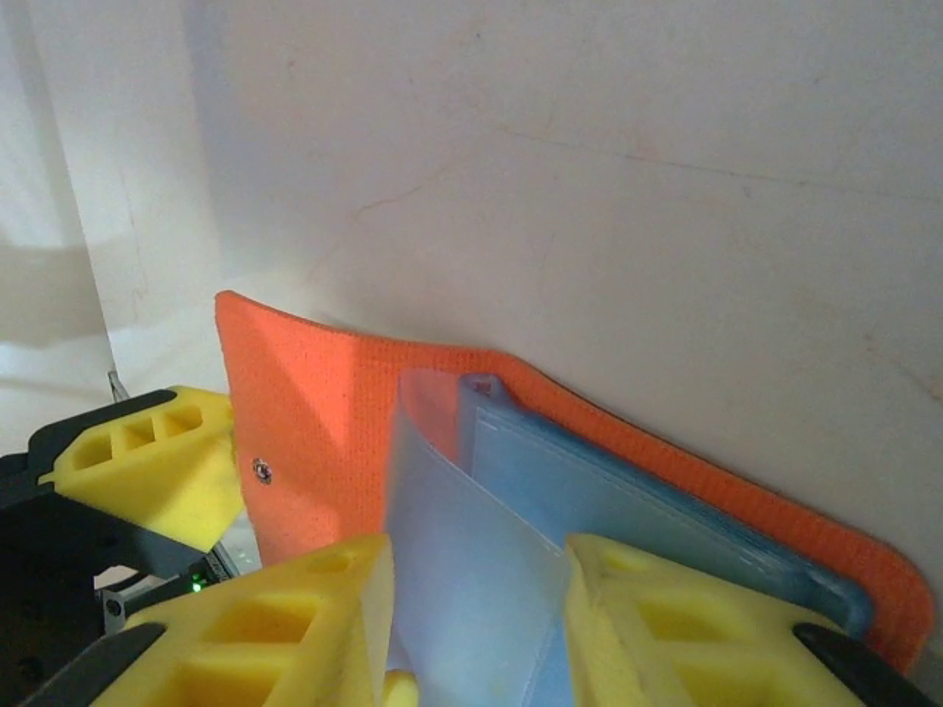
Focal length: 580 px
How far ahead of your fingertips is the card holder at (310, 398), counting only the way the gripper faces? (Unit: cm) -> 4.8 cm.
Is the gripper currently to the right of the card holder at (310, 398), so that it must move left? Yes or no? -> Yes.
